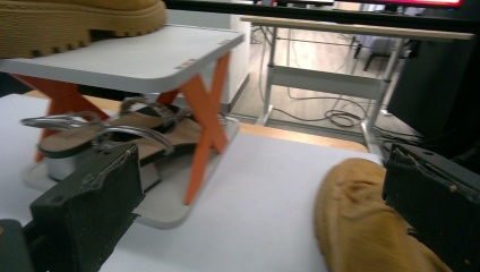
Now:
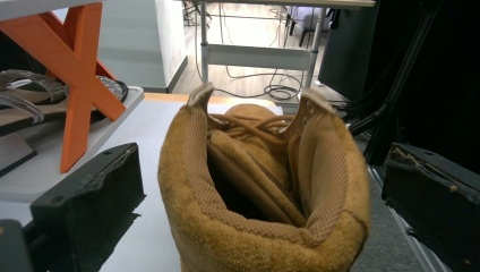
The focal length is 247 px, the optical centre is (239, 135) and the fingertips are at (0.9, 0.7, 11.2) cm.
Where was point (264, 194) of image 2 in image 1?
out of view
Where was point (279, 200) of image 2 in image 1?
out of view
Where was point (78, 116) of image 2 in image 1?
[203, 153]
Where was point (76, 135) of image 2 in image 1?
[199, 170]
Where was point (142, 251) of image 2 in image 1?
out of view
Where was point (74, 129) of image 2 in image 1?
[199, 165]
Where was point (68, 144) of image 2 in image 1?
[194, 178]
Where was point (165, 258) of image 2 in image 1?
out of view
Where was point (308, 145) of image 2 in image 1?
out of view
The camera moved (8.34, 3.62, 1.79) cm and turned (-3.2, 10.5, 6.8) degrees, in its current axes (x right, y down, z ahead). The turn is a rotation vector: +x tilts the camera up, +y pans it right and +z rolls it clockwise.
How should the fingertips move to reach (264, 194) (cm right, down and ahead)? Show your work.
Same point in image 1: out of view, so can't triangulate
Depth: about 12.4 cm
Right of the camera = (x - centre x) * depth / focal length = (264 - 239) * 12.4 / 247 = 1.3 cm
Down from the camera = (y - centre y) * depth / focal length = (194 - 135) * 12.4 / 247 = 3.0 cm
Offset = (right, down, depth) - fingertips = (1.3, 3.0, 12.4) - (0.9, 0.7, 11.2) = (0.4, 2.3, 1.2) cm
Between the fingers? no
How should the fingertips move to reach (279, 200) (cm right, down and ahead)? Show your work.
Same point in image 1: out of view, so can't triangulate
Depth: about 12.6 cm
Right of the camera = (x - centre x) * depth / focal length = (279 - 239) * 12.6 / 247 = 2.0 cm
Down from the camera = (y - centre y) * depth / focal length = (200 - 135) * 12.6 / 247 = 3.3 cm
Offset = (right, down, depth) - fingertips = (2.0, 3.3, 12.6) - (0.9, 0.7, 11.2) = (1.1, 2.6, 1.4) cm
Between the fingers? no
